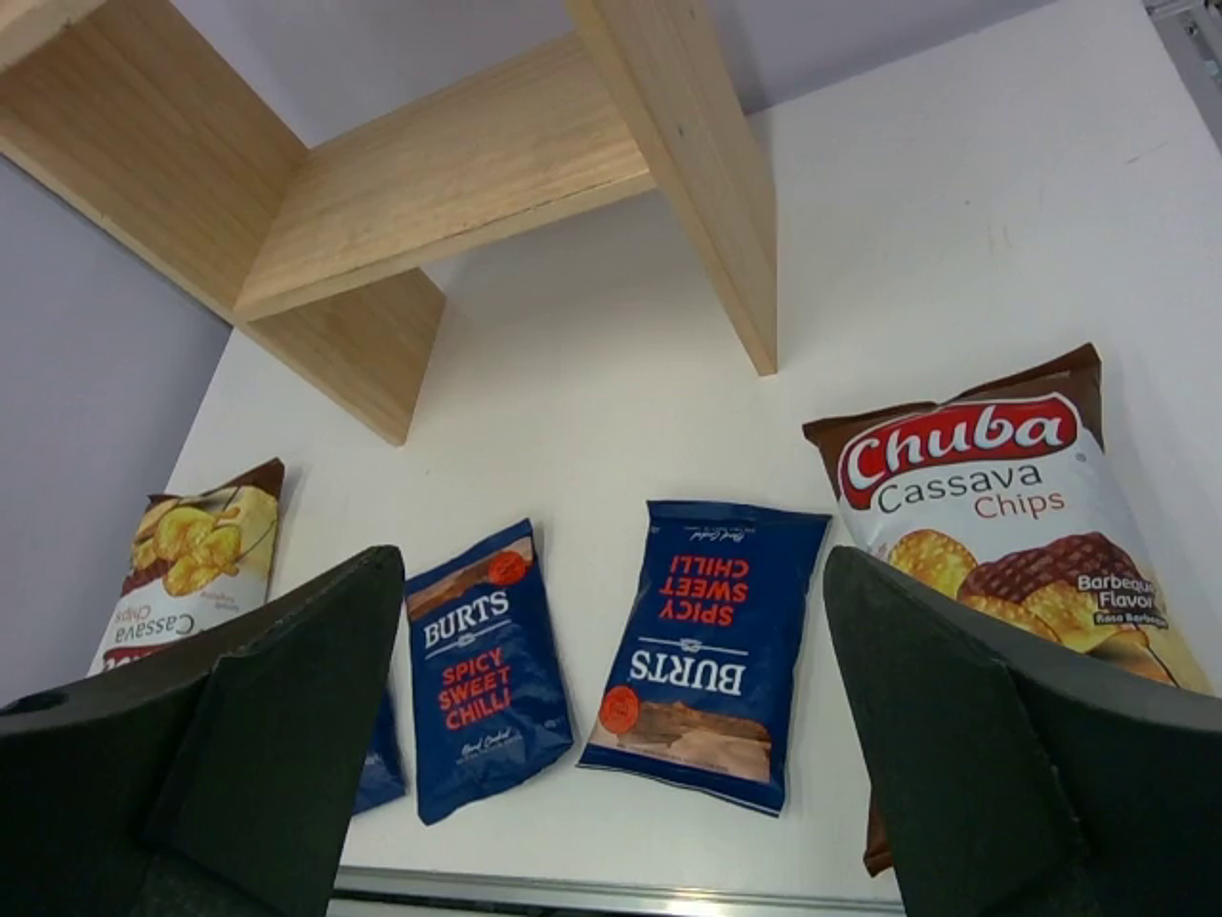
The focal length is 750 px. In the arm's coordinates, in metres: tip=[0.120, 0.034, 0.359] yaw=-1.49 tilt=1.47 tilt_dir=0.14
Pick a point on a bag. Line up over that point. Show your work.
Bag: at (697, 698)
Where the gripper would land: (901, 814)
Offset right in the picture: about -0.106 m
Offset up in the picture: about 0.072 m
Picture right, in the arm's axes = (cos(yaw), sin(yaw)) = (cos(-1.49), sin(-1.49)) = (0.081, -0.997)
Picture up, in the arm's axes = (-sin(yaw), cos(yaw)) = (0.997, 0.081)
Move = offset right * picture right + offset up * picture up = -0.106 * (0.081, -0.997) + 0.072 * (0.997, 0.081) = (0.063, 0.112) m
New position = tip + move = (0.120, 0.034) + (0.063, 0.112) = (0.183, 0.146) m
Length of the move = sqrt(0.063^2 + 0.112^2) = 0.129 m
Already lined up (within 0.02 m)? 0.129 >= 0.02, so no
